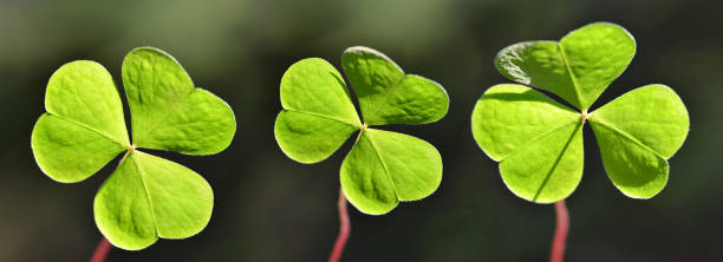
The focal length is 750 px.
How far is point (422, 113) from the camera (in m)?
0.093
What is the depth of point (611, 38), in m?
0.087
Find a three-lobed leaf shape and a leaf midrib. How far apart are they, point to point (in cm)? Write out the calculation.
Three-lobed leaf shape: pixel (559, 126), depth ≈ 9.7 cm
Leaf midrib: pixel (147, 194), depth ≈ 9.8 cm
Gap in the image plane ≈ 5.4 cm
Depth gap = 9.8 - 9.7 = 0.1 cm
Straight-line distance = sqrt(gap in the image plane^2 + depth gap^2) = sqrt(5.4^2 + 0.1^2) = 5.4 cm
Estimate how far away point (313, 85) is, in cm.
9.5
